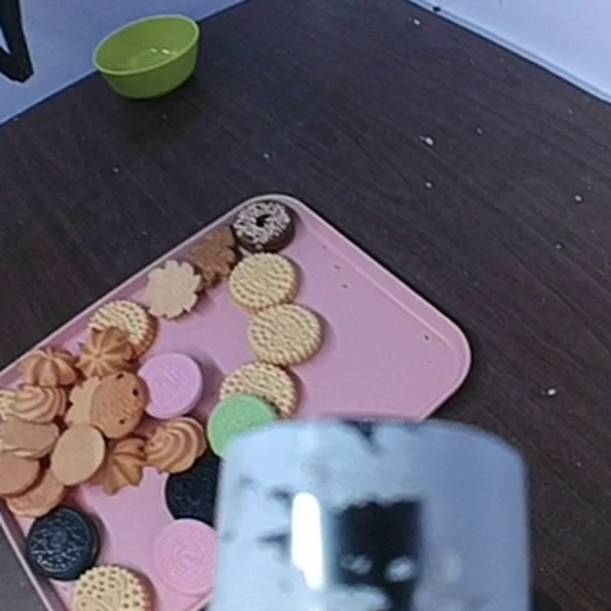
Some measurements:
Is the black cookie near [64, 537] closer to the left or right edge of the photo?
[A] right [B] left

[B]

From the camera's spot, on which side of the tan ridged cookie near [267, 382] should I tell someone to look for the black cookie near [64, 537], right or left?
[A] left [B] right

[A]

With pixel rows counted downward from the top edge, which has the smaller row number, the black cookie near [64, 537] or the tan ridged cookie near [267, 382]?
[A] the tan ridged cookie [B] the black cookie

[A]

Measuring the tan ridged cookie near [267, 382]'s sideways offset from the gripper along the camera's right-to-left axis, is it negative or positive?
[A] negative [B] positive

[B]

